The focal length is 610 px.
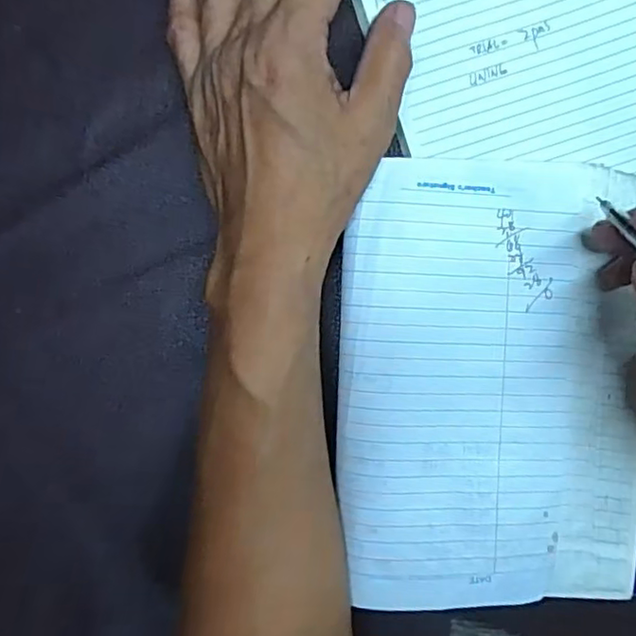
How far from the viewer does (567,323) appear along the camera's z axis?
277 mm

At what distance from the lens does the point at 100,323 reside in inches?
12.48

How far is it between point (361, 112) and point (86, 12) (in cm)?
13.8

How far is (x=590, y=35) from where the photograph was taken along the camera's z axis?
0.869 feet

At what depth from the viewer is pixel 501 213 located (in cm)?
27.3

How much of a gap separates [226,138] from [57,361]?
143 mm

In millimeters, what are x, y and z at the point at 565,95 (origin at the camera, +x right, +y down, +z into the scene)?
(118, -105, 271)

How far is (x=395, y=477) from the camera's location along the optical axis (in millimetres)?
284

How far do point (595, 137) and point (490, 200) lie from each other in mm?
60

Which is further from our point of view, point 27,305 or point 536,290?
point 27,305

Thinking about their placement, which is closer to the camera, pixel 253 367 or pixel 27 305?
pixel 253 367

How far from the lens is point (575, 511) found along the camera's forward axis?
286mm

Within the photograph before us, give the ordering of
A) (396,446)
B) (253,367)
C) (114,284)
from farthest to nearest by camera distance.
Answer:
(114,284)
(396,446)
(253,367)

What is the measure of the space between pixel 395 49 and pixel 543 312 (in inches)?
5.32

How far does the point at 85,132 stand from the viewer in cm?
30.4

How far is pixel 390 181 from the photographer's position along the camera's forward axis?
0.276 m

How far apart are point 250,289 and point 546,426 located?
0.501 ft

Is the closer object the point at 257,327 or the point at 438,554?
the point at 257,327

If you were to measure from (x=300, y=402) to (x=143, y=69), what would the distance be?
16.9 centimetres

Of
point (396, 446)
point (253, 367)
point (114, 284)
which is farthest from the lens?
point (114, 284)

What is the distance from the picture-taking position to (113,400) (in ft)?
1.061

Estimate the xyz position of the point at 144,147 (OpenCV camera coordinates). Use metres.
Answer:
(-0.076, -0.079, 0.303)

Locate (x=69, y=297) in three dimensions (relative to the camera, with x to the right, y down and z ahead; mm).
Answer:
(-112, -9, 316)
